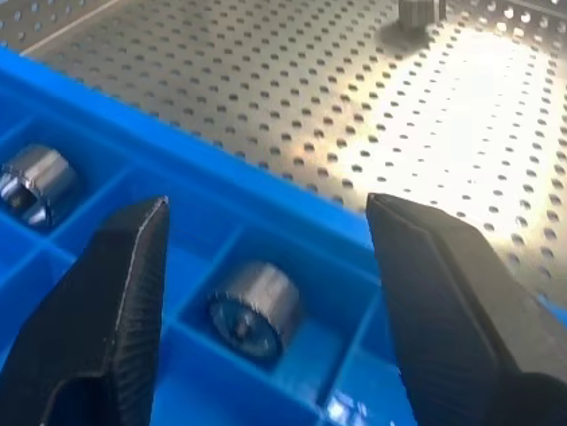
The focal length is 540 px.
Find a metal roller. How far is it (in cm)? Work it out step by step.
Position in the image: (256, 310)
Opposite edges: (229, 281), (289, 341)
Span in the image = √((289 − 229)² + (341 − 281)²) = 85 px
Physical span ≈ 3.1 cm
Depth = focal length × physical span / span in the image = 540 × 3.1 / 85 = 19.7 cm
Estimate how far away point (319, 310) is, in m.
0.212
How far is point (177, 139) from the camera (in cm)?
22.1
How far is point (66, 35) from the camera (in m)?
0.379
